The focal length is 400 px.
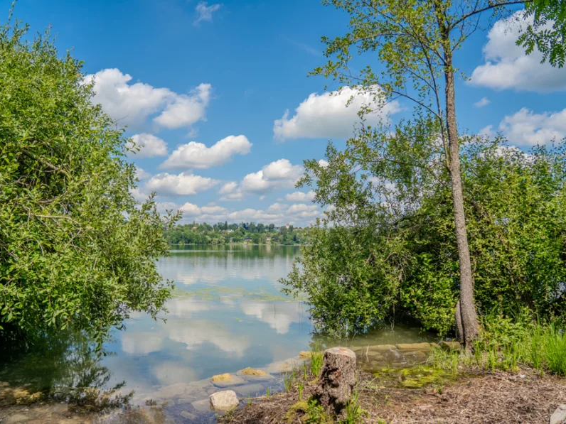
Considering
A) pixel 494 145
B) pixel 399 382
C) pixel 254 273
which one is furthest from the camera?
pixel 254 273

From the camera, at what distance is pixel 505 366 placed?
7535 millimetres

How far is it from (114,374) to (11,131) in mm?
6577

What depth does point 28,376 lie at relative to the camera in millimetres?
10021

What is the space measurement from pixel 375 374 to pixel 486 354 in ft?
8.32

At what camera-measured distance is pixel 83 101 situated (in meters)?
11.3

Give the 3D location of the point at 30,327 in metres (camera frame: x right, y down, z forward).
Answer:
(-5.33, 2.44, 8.66)

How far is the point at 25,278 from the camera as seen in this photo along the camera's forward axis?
7.23 m

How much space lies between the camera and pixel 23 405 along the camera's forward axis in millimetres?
8058

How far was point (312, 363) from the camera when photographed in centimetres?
803

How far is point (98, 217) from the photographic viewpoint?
826 centimetres

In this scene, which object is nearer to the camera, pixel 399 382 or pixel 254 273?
pixel 399 382

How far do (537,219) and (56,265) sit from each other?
1129cm

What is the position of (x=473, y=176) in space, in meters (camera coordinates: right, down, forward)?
(6.06, -1.13, 12.65)

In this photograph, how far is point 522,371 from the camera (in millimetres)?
7350

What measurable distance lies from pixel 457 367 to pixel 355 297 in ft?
17.1

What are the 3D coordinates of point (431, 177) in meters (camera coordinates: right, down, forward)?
(5.13, -1.20, 13.73)

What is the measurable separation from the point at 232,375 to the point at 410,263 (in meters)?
6.92

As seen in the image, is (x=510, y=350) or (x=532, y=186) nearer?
(x=510, y=350)

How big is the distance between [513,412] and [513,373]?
72.5 inches

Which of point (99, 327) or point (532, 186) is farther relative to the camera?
point (532, 186)

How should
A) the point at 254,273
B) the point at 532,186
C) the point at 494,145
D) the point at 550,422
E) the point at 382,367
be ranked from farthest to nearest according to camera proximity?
the point at 254,273 > the point at 494,145 > the point at 532,186 > the point at 382,367 > the point at 550,422

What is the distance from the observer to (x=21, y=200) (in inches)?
294
